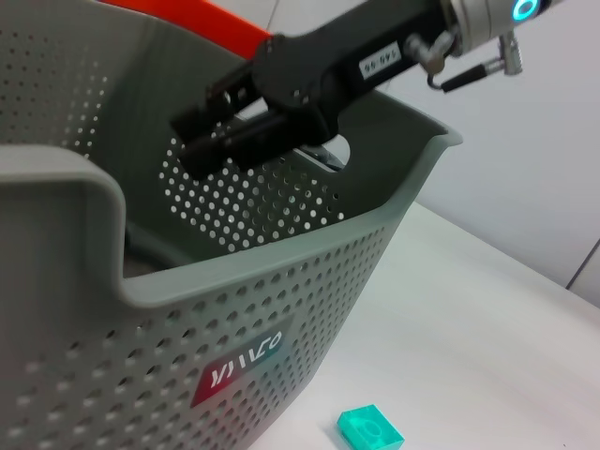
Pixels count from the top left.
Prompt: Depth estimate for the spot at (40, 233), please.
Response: ~10.7 cm

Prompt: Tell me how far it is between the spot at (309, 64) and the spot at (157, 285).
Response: ~18.8 cm

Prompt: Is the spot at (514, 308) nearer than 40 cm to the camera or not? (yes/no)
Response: no

